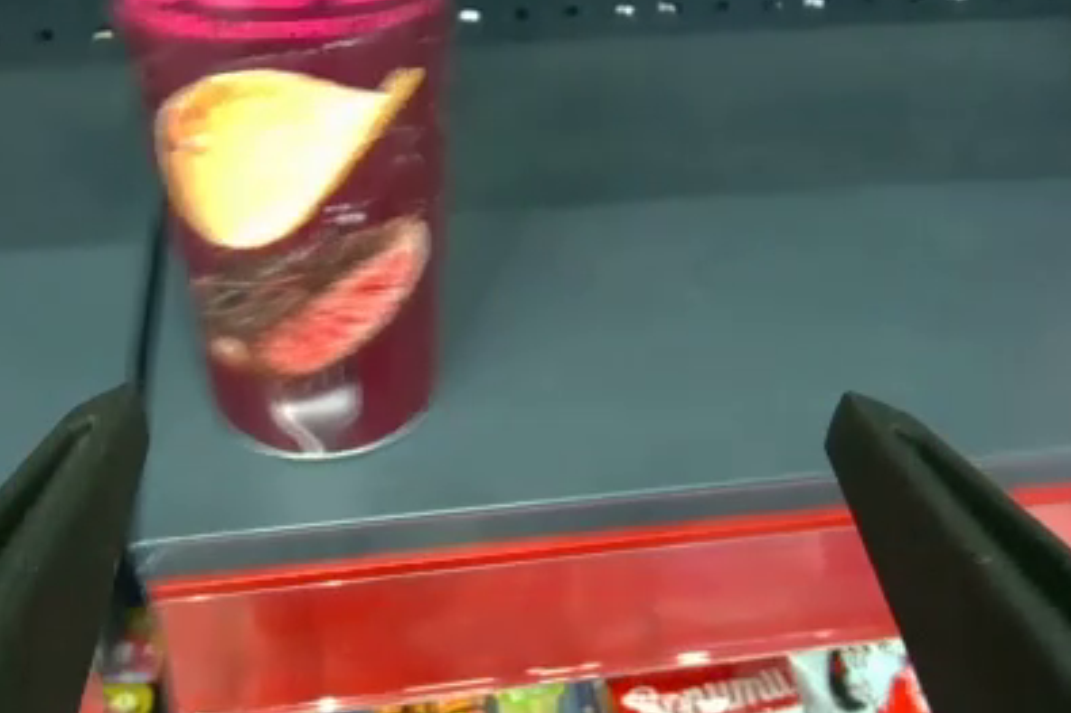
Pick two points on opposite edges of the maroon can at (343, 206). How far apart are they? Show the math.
Real size ≈ 5.8 cm
Edges: (172, 206), (440, 206)
Size in the image = 440 - 172 = 268 px
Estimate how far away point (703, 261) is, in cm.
30.0
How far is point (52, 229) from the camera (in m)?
0.312
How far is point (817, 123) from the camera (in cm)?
37.5
